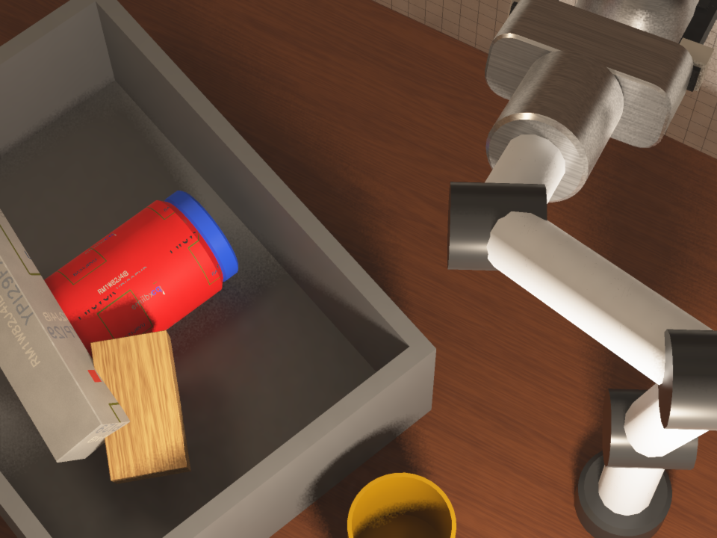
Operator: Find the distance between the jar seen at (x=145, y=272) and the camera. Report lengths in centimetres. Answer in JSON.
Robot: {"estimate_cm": 135}
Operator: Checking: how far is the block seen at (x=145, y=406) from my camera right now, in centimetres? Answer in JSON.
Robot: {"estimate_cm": 129}
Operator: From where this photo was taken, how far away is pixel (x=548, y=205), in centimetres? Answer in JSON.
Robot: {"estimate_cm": 146}
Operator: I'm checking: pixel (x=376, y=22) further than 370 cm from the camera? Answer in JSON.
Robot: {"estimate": false}
